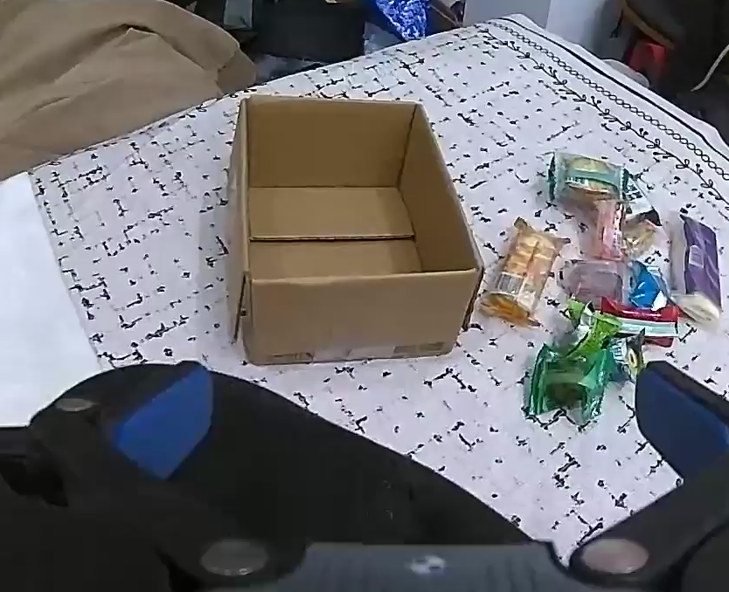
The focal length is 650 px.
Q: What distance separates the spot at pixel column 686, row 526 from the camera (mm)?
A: 65 mm
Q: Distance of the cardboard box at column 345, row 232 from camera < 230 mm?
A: Nope
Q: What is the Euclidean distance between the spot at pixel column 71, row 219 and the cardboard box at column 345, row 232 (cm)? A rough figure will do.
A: 26 cm
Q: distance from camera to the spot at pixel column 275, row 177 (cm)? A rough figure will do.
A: 58 cm
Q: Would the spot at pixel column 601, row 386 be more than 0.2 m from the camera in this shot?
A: Yep
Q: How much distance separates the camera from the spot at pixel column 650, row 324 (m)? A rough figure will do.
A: 0.48 m
